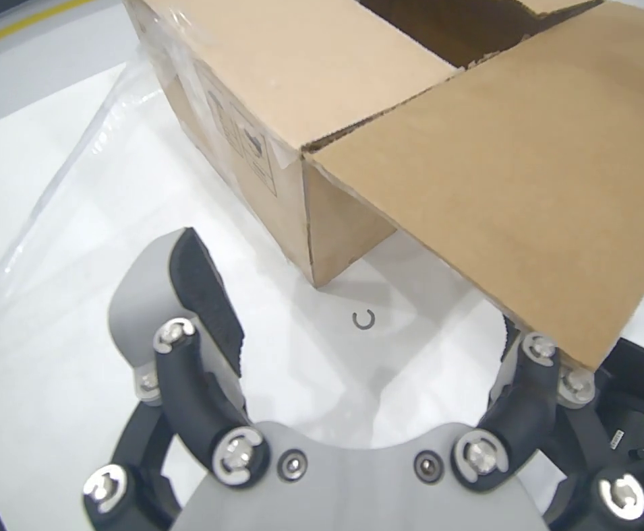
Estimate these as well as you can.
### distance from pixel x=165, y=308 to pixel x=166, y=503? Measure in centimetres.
4.3 centimetres.

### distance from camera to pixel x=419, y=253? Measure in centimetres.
28.9 centimetres.

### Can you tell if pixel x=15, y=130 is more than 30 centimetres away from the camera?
Yes.

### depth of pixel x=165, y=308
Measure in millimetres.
82 millimetres.

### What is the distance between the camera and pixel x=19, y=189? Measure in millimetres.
327 millimetres.

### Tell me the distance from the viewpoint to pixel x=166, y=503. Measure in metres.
0.076 metres.

